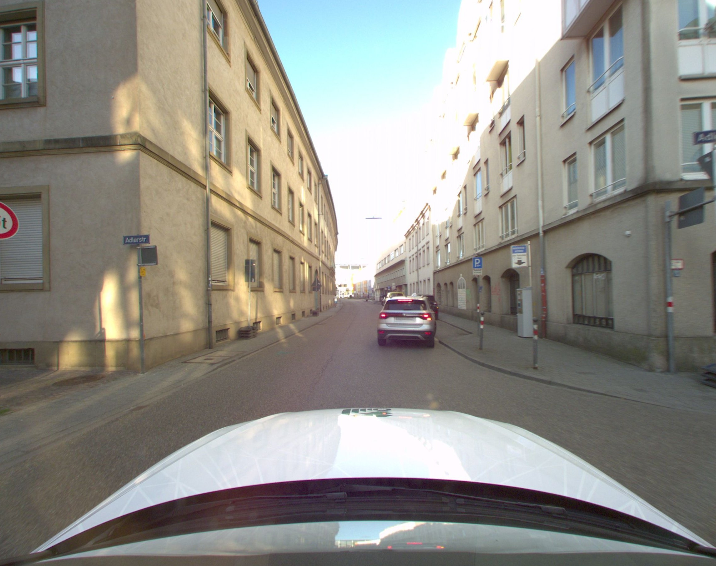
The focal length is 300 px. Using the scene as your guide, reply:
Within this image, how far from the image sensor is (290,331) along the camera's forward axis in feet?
42.5

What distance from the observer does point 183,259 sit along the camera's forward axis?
8.41 meters

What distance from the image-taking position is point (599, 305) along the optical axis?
7635 mm

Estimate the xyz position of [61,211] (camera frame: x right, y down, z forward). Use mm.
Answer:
(-6817, -1607, 7129)

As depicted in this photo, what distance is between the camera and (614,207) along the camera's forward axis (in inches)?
270

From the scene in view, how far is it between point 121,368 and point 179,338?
148cm

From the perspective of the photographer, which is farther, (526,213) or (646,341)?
(526,213)

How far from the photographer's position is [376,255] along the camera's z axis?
75.0 metres

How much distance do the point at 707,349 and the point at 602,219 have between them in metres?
3.26

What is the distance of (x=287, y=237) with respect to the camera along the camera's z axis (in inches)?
712

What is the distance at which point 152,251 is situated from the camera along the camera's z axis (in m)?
6.74

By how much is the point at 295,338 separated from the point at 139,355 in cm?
507

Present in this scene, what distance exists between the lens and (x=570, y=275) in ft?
28.5

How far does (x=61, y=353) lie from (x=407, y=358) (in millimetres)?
8022

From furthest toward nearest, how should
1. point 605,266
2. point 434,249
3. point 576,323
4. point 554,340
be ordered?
1. point 434,249
2. point 554,340
3. point 576,323
4. point 605,266

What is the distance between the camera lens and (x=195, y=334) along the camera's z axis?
28.8 ft

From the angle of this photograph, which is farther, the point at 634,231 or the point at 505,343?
the point at 505,343

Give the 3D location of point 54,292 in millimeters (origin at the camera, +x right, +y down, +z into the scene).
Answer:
(-6984, 217, 7086)

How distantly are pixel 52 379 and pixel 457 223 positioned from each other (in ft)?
63.7

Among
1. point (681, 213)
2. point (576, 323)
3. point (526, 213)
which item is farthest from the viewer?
point (526, 213)

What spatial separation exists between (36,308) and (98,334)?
165 cm

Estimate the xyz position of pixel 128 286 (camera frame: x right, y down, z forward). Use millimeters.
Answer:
(-5154, 81, 6885)
